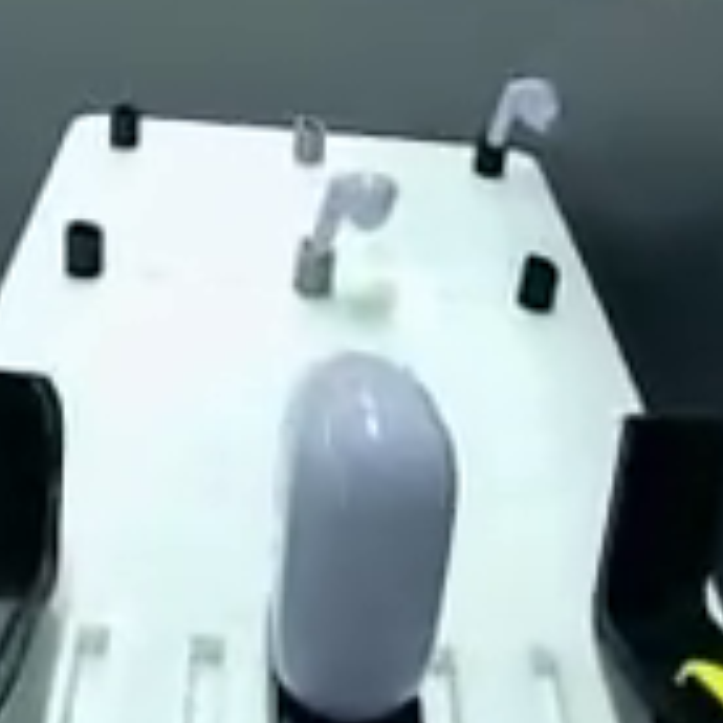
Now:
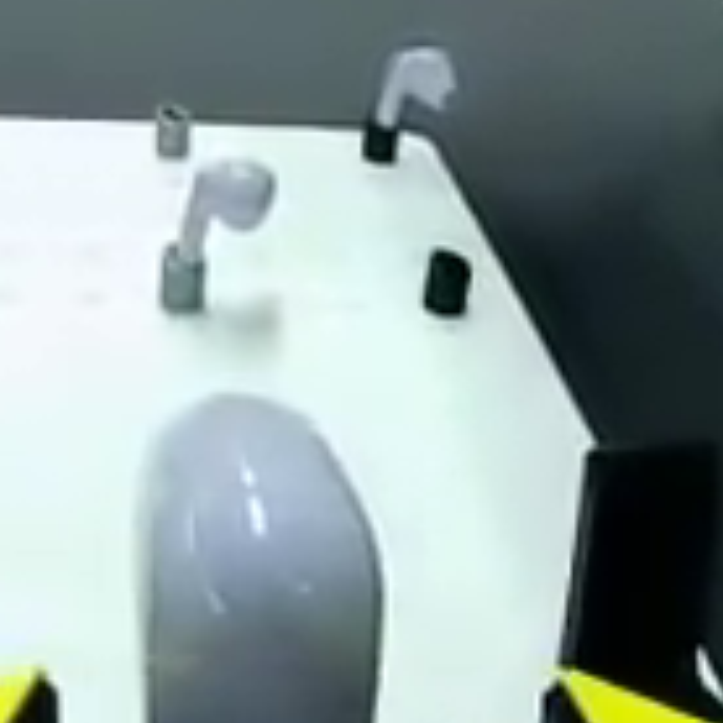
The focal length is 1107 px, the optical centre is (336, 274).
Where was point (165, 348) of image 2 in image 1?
[298, 320]
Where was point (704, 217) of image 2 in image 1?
out of view
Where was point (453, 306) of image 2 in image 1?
[542, 303]
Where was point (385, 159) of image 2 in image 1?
[493, 174]
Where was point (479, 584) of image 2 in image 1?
[542, 527]
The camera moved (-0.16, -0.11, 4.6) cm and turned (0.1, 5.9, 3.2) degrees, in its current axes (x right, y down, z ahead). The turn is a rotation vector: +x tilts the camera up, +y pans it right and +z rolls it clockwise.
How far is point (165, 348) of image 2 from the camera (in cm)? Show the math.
In image 1: (298, 320)
Lens distortion: small
Corrected for the turn = (298, 320) rotated by (-0.1, -5.9, -3.2) degrees = (186, 328)
Disparity in x = 186 − 165 = 21 px
Pixels from centre = 186 − 336 = -150 px
Depth = (focal length × move right − pixels from centre × move ahead) / disparity = (1107 × (-0.16) − (-150) × 4.6) / 21 = (-177.12 − (-690)) / 21 = 512.88 / 21 = 24.4 cm
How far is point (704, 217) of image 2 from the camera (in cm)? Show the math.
In image 1: out of view, so can't triangulate
Depth ≈ 33.3 cm
